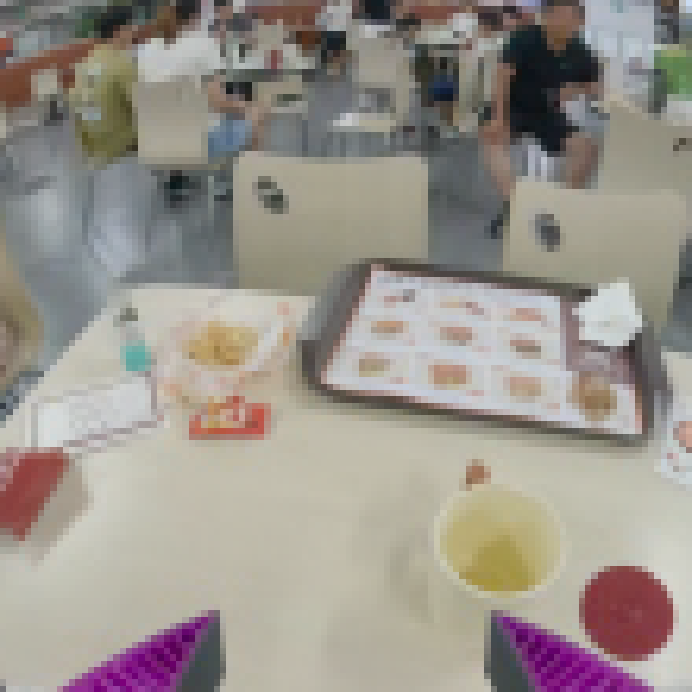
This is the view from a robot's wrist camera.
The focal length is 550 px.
Checking: how far is the bowl at (223, 349) from my camera right now?

Roughly 61 centimetres.

Distance between the yellow cup at (500, 544) and the red box at (22, 487) please

Just about 45 centimetres.

What's the range from the camera to the red box at (22, 487)?

I'd say 46 centimetres.

